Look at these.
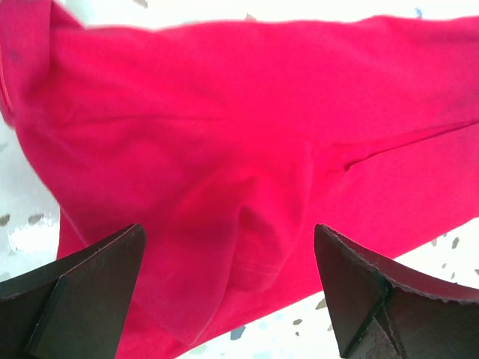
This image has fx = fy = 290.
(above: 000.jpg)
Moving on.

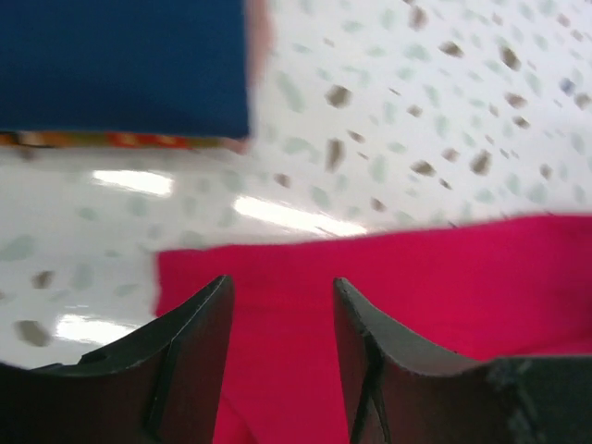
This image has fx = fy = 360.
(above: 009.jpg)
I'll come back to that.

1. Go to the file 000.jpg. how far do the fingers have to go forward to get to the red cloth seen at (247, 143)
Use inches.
approx. 2.9 inches
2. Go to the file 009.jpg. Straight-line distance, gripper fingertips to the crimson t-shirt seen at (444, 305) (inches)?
approx. 7.6 inches
